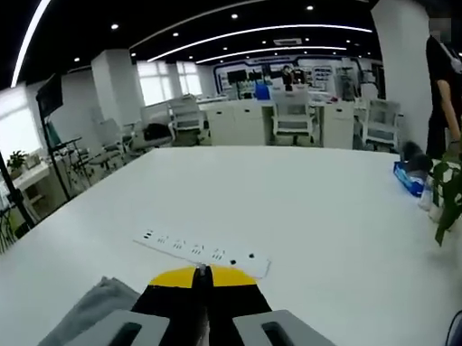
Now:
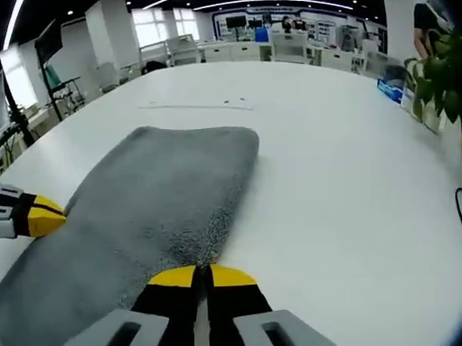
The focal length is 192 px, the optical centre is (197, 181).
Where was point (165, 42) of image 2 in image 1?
[167, 103]
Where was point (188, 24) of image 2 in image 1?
[191, 79]
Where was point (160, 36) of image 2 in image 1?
[164, 91]
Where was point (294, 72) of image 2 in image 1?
[309, 174]
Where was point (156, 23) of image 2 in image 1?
[160, 77]
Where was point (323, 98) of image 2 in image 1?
[343, 237]
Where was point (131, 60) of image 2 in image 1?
[134, 118]
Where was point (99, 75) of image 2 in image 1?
[103, 131]
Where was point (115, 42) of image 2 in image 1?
[119, 97]
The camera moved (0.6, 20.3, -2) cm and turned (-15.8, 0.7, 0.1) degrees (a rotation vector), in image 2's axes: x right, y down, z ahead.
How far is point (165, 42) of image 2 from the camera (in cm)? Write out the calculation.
In image 1: (167, 103)
Lens distortion: too large to triangulate
Depth ≈ 230.4 cm
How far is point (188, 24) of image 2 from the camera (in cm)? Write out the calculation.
In image 1: (191, 79)
Lens distortion: too large to triangulate
Depth ≈ 514.3 cm
